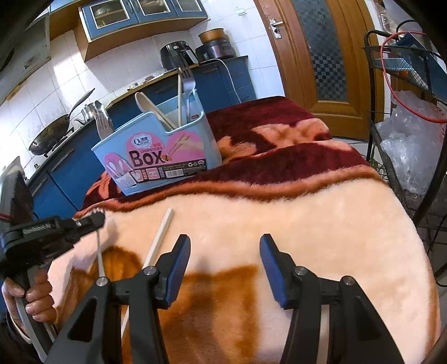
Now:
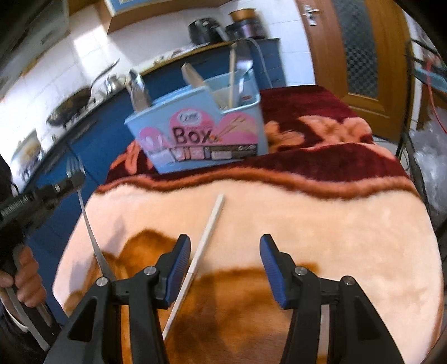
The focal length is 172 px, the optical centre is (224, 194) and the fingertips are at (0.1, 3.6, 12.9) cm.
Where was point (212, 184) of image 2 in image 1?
[165, 200]
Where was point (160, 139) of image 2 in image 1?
[120, 163]
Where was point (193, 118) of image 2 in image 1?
[145, 141]
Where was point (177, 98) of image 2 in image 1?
[130, 124]
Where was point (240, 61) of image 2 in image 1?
[185, 83]
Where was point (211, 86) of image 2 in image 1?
[162, 109]
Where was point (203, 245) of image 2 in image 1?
[150, 257]
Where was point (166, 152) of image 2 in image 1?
[128, 175]
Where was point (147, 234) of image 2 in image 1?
[112, 250]
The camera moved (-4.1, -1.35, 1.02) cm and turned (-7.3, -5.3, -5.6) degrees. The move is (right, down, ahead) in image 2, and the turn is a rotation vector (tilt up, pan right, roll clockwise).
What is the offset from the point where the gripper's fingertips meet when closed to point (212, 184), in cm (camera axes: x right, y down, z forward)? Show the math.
Match in image 1: (165, 200)
Lens distortion: too large to triangulate
Depth ≈ 21.0 cm
Right of the camera = (x - centre x) × depth / focal length = (212 - 224) × 21.0 / 172 = -1.5 cm
Down from the camera = (y - centre y) × depth / focal length = (184 - 194) × 21.0 / 172 = -1.2 cm
Offset = (right, down, depth) - fingertips = (-1.5, -1.2, 21.0) - (0.1, 3.6, 12.9) = (-1.6, -4.8, 8.1) cm
If I closed now, would that point be between the fingertips? no
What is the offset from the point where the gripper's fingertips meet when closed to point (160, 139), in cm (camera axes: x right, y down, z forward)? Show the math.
Match in image 1: (120, 163)
Lens distortion: too large to triangulate
Depth ≈ 22.0 cm
Right of the camera ≈ -8.9 cm
Down from the camera ≈ -7.7 cm
Offset = (right, down, depth) - fingertips = (-8.9, -7.7, 22.0) - (0.1, 3.6, 12.9) = (-9.0, -11.3, 9.1) cm
If I closed now, would that point be between the fingertips? no
